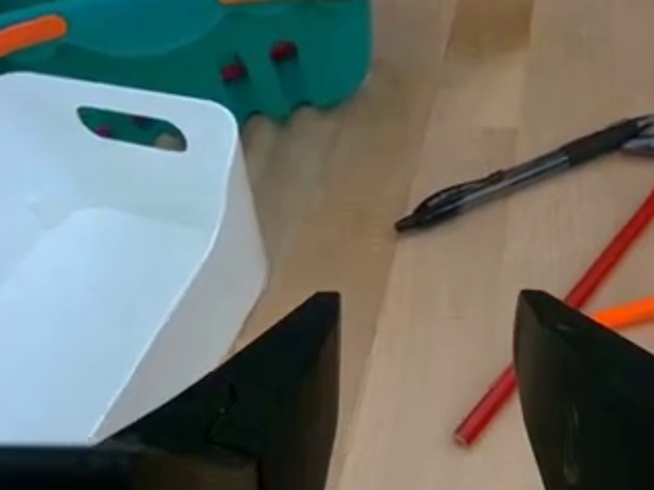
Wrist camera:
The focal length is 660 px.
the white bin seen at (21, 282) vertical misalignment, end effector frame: 83 mm down.
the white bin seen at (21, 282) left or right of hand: Left.
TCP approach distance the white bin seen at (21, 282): 180 mm.
